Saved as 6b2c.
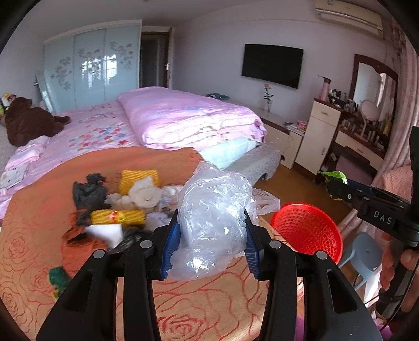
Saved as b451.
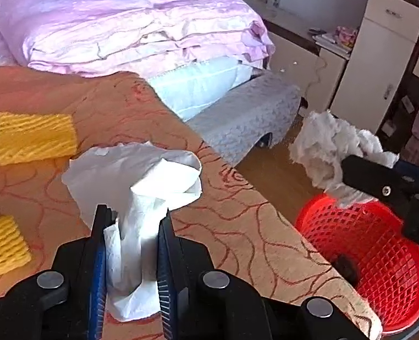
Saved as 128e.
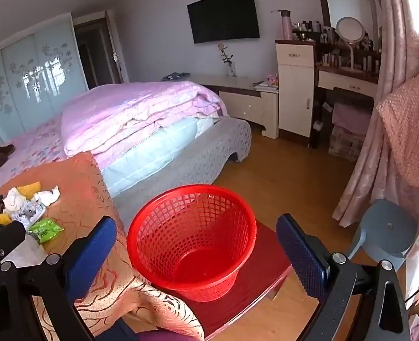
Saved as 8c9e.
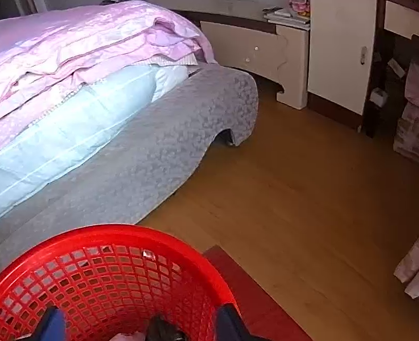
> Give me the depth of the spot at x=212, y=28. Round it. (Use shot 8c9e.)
The depth is 59 in.
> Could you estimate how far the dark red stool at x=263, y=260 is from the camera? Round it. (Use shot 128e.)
Estimated at 16 in.
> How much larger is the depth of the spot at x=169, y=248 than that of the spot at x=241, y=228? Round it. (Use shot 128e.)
Approximately 3 in.
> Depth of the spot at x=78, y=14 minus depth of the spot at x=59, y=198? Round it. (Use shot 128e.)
That's about 76 in.
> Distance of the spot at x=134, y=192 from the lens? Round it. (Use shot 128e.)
It's about 33 in away.
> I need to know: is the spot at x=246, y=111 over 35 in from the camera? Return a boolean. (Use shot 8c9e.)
true
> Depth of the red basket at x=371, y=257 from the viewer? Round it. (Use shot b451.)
Somewhere near 18 in.
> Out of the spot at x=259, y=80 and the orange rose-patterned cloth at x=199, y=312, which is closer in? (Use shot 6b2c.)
It looks like the orange rose-patterned cloth at x=199, y=312 is nearer.
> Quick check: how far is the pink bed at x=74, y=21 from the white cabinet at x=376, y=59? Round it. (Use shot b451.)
Best guess: 51 in.
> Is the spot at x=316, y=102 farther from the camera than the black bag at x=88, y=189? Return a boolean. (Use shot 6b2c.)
true
